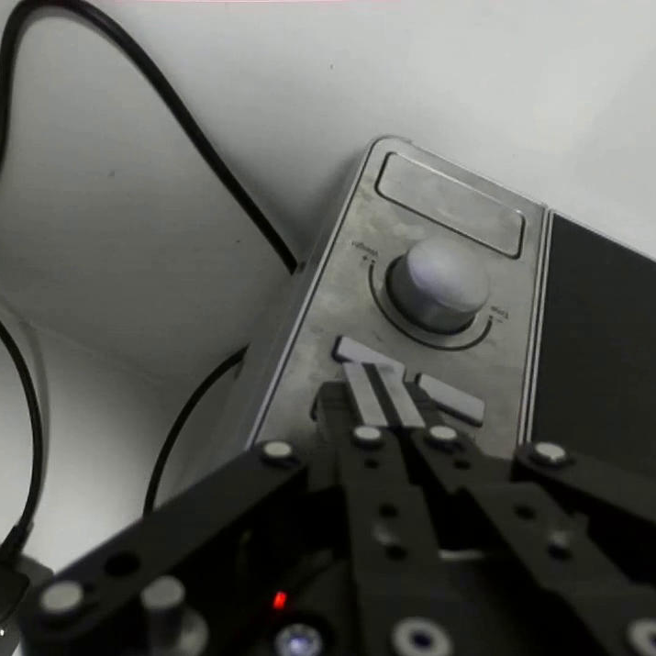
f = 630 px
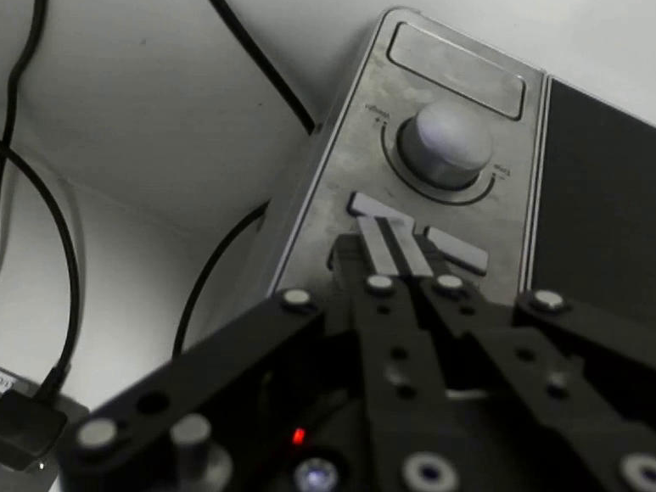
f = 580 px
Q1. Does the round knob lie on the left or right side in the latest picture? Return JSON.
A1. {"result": "right"}

